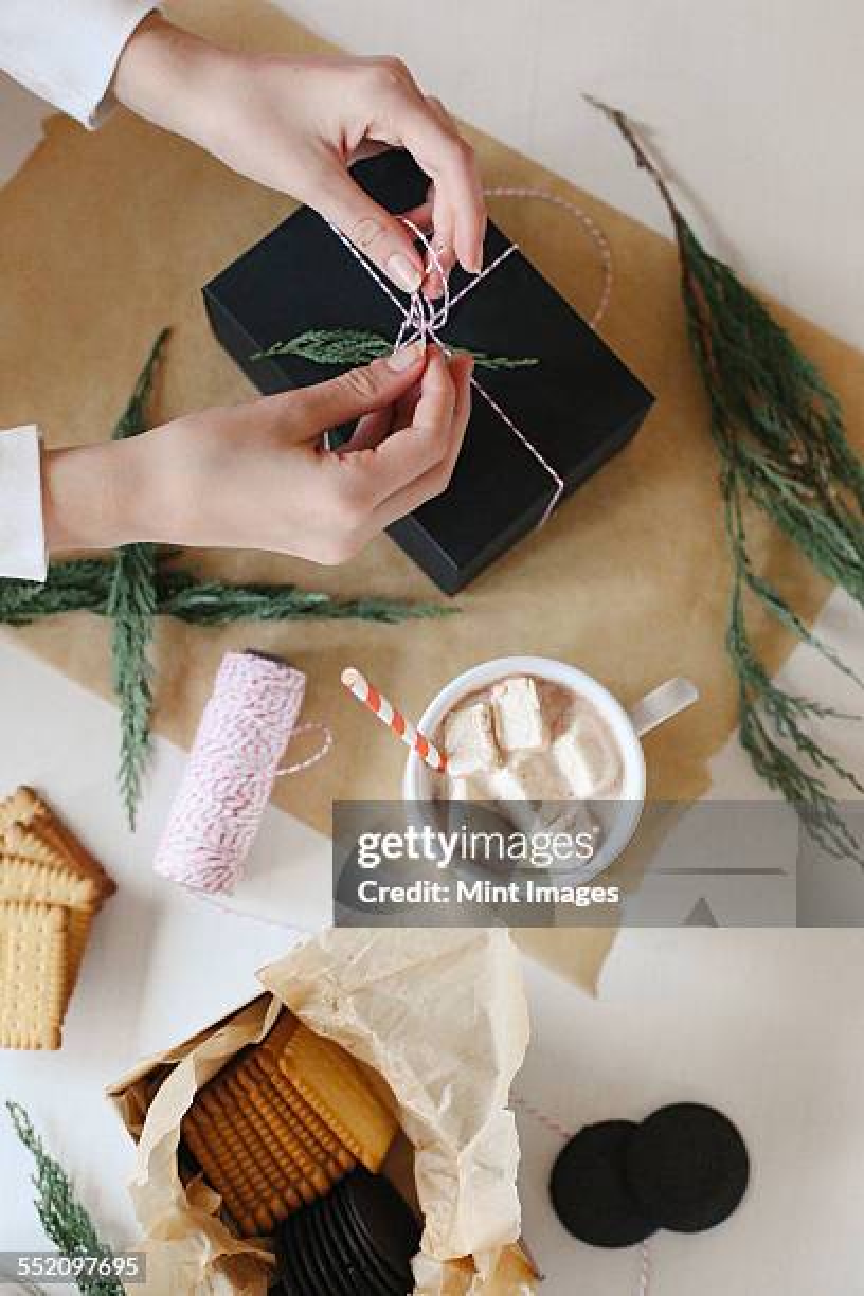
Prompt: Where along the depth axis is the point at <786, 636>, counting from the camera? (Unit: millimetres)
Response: That's 863 millimetres.

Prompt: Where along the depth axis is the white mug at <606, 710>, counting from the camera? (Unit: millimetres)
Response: That's 810 millimetres.

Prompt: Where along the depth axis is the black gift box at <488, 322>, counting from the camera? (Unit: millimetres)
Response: That's 832 millimetres.

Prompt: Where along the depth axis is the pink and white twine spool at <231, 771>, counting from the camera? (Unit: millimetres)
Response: That's 824 millimetres.

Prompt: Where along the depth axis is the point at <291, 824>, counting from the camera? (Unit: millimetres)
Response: That's 856 millimetres.

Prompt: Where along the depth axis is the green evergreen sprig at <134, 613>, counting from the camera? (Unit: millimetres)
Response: That's 851 millimetres.

